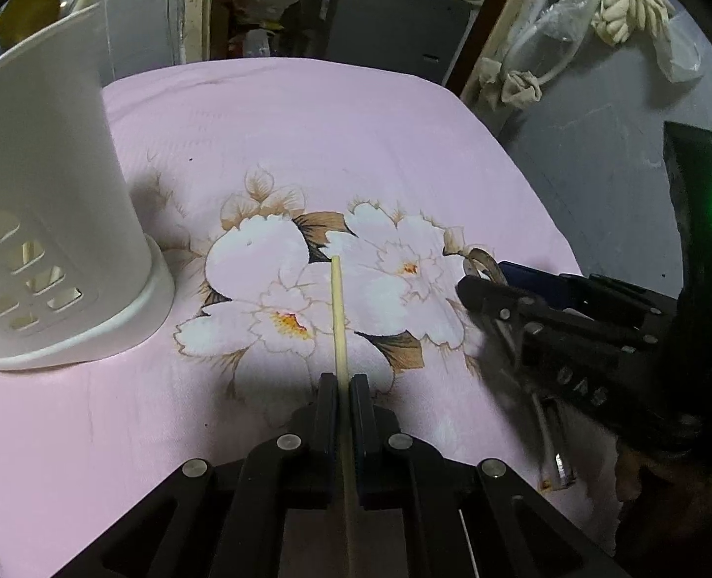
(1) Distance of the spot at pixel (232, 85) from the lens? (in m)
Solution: 0.212 m
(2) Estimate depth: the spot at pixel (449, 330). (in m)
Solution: 0.148 m
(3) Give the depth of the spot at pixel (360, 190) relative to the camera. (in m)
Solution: 0.184 m
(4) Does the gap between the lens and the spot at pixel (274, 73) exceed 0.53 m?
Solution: no
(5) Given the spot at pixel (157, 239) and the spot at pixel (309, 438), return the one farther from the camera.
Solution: the spot at pixel (157, 239)
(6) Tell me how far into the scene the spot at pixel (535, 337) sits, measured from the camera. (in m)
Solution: 0.085 m
